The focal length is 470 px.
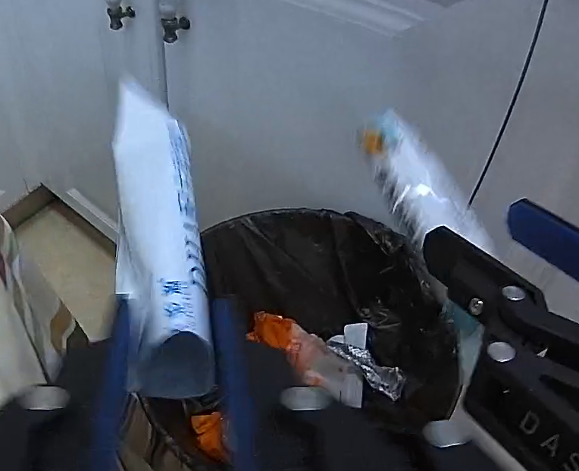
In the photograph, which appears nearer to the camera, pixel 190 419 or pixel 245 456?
pixel 245 456

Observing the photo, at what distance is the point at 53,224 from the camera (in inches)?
35.93

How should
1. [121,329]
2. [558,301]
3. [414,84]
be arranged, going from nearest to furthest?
1. [121,329]
2. [414,84]
3. [558,301]

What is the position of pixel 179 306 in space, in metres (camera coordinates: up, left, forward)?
(-0.018, 0.027, 0.113)

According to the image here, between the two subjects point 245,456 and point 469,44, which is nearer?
point 245,456

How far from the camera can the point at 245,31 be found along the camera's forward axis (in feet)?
1.26

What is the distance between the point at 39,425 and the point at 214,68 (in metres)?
0.41

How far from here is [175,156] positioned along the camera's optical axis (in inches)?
5.87

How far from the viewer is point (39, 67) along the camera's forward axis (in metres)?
0.60

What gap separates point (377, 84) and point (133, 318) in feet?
0.97

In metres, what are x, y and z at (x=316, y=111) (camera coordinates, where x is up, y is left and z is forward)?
(0.107, -0.026, 0.401)

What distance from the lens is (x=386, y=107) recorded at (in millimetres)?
361

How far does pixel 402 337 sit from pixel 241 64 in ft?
0.98

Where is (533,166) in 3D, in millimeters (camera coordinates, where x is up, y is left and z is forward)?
(46, -187, 317)

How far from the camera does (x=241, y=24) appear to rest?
38.1 cm

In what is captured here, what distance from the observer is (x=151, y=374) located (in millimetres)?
111

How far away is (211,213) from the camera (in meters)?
0.59

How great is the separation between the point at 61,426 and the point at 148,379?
0.129ft

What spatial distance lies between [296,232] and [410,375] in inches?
6.83

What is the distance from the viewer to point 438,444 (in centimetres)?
7.7

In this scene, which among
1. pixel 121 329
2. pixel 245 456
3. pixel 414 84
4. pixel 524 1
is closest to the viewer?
pixel 245 456

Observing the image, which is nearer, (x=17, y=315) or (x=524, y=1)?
(x=17, y=315)

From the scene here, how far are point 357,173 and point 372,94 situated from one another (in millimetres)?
81
